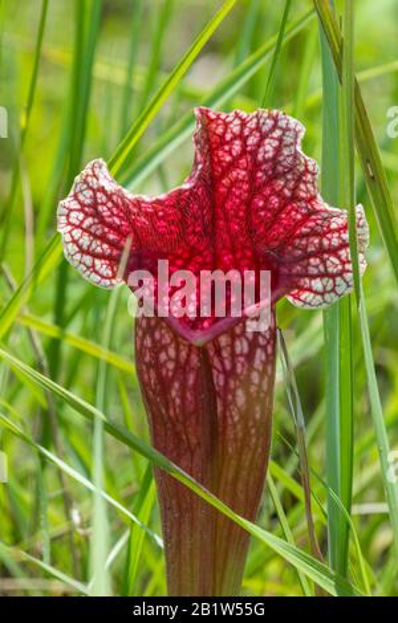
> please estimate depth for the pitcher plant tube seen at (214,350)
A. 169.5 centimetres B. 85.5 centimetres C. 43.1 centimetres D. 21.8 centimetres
C. 43.1 centimetres
